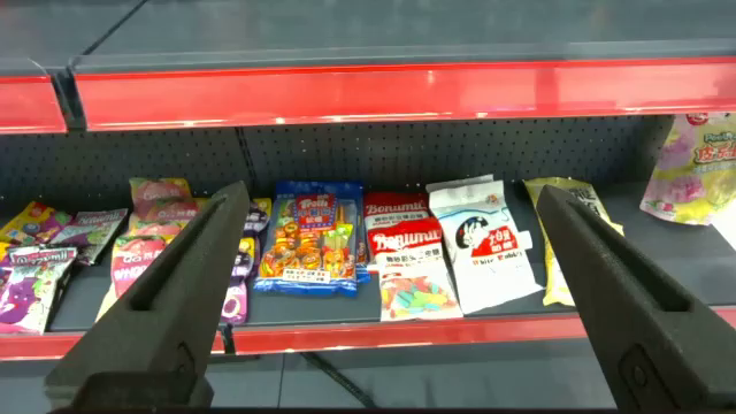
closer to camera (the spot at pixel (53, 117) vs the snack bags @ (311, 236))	The spot at pixel (53, 117)
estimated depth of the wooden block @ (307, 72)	No wooden block visible
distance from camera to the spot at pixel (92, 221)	719 mm
